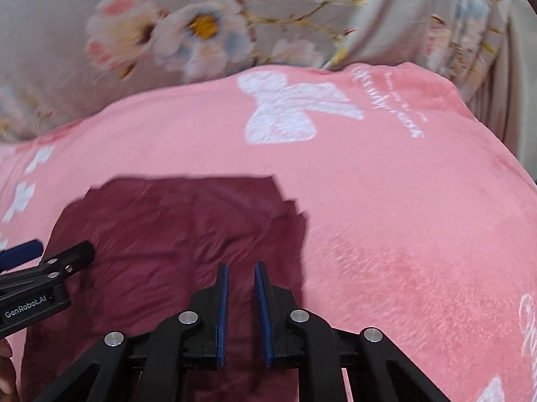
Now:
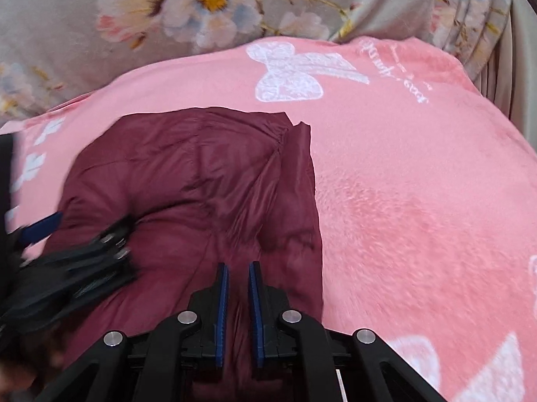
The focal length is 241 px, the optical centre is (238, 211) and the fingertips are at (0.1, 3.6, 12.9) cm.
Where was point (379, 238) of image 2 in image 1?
[366, 300]
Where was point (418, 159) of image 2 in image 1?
[411, 205]
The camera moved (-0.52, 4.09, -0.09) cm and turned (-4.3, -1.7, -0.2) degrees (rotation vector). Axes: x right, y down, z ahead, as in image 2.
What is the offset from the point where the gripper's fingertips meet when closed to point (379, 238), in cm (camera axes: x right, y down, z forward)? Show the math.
Match in image 1: (366, 300)
Lens distortion: too large to triangulate
Depth ≈ 17.8 cm
Right of the camera ≈ 12.0 cm
Down from the camera ≈ 2.3 cm
From the fingertips = (right, down, depth) − fingertips = (12.0, 2.3, 17.8) − (0.1, 3.6, 12.9) = (11.9, -1.3, 4.9) cm
Is that point where the fingertips would close? no
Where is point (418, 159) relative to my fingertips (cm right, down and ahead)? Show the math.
Match in image 1: (411, 205)
Lens distortion: too large to triangulate
Depth ≈ 22.3 cm
Right of the camera ≈ 21.6 cm
Down from the camera ≈ -6.2 cm
From the fingertips = (right, down, depth) − fingertips = (21.6, -6.2, 22.3) − (0.1, 3.6, 12.9) = (21.5, -9.8, 9.4) cm
Is that point where the fingertips would close? no
